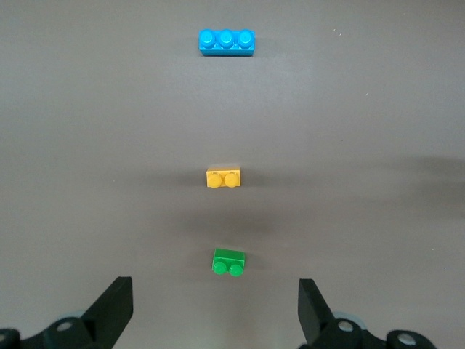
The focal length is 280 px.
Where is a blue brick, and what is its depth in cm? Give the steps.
Position in the image: (215, 43)
Edges: (199, 42), (254, 42)
Size in the image = 254 - 199 = 55 px
Physical size ≈ 9.2 cm
Depth = focal length * physical size / size in the image = 280 * 9.2 / 55 = 46.8 cm
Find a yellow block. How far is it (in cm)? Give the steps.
Position in the image: (219, 176)
Edges: (206, 178), (239, 176)
Size in the image = sqrt((239 - 206)^2 + (178 - 176)^2) = 33 px
Physical size ≈ 6.1 cm
Depth = focal length * physical size / size in the image = 280 * 6.1 / 33 = 51.8 cm
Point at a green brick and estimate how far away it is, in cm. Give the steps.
Position in the image: (228, 261)
Edges: (212, 260), (244, 265)
Size in the image = sqrt((244 - 212)^2 + (265 - 260)^2) = 32 px
Physical size ≈ 6.3 cm
Depth = focal length * physical size / size in the image = 280 * 6.3 / 32 = 55.1 cm
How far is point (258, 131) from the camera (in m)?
0.543
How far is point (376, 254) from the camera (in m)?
0.597
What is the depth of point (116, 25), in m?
0.501
